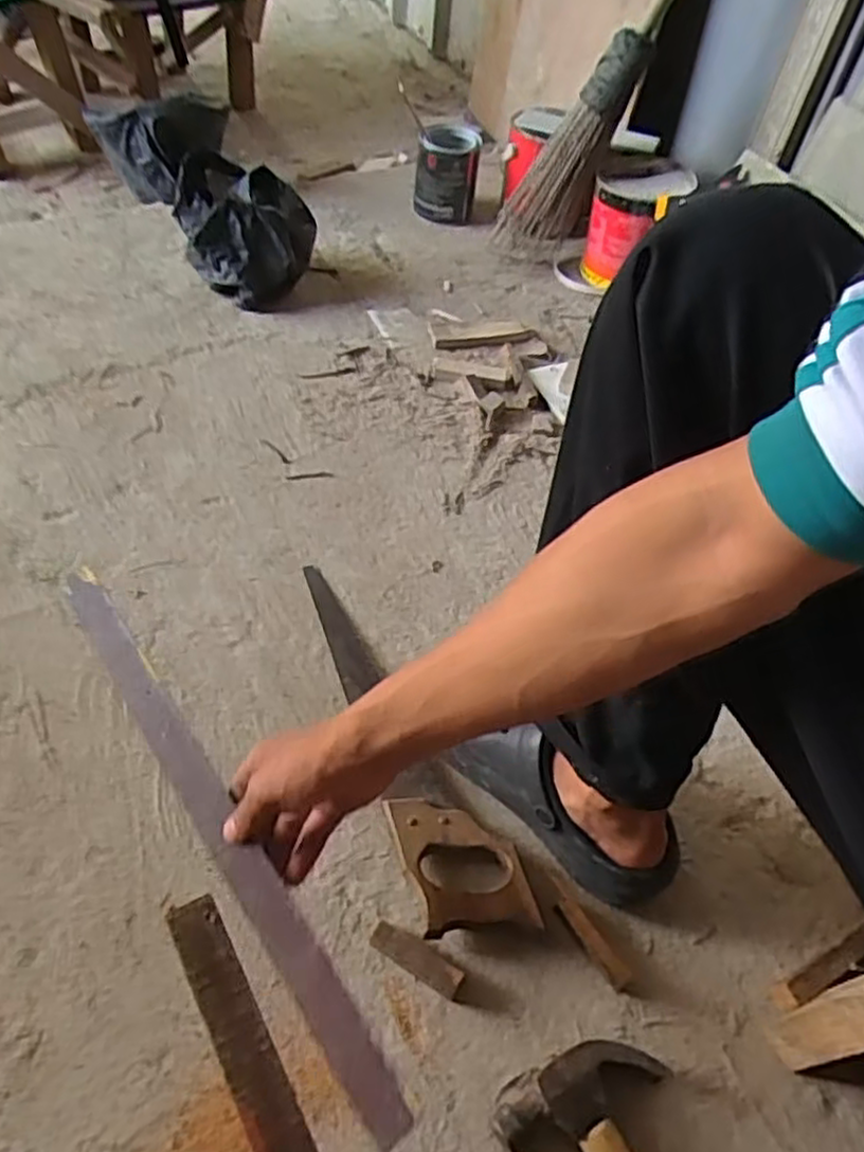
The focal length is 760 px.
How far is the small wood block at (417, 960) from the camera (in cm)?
60.0
